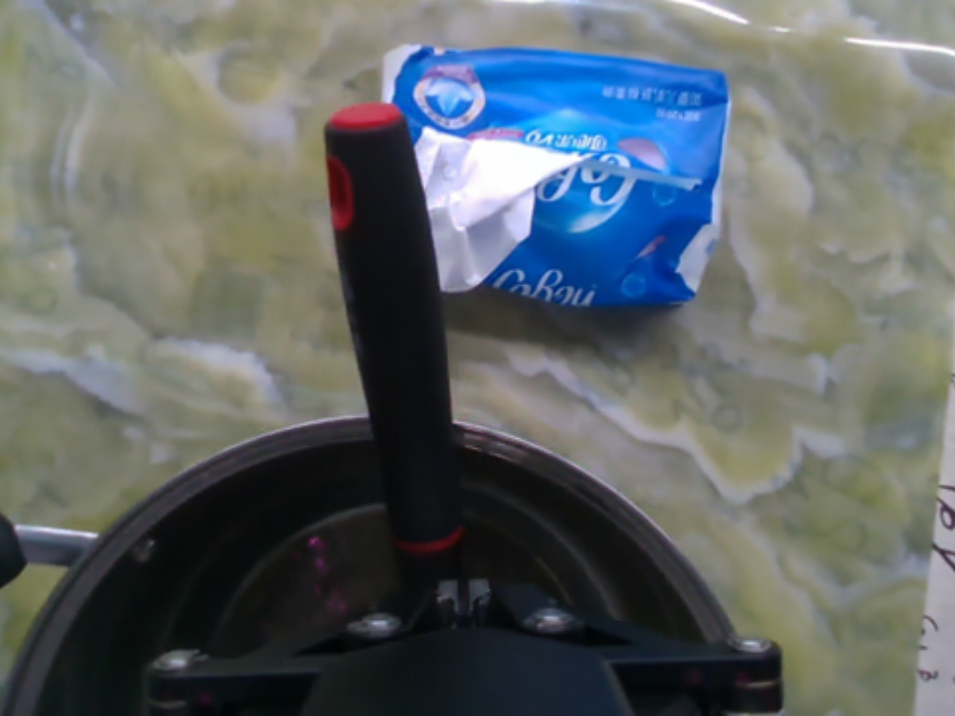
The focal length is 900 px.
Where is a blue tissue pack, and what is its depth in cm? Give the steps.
Location: (617, 247)
Endpoints: (538, 296), (560, 52)
Span in pixels = √((560 − 538)² + (296 − 52)²) = 245 px
True span ≈ 10.4 cm
Depth = focal length × true span ÷ span in pixels = 900 × 10.4 ÷ 245 = 38.2 cm
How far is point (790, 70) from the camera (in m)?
0.420
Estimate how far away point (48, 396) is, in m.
0.397
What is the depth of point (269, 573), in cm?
37.6
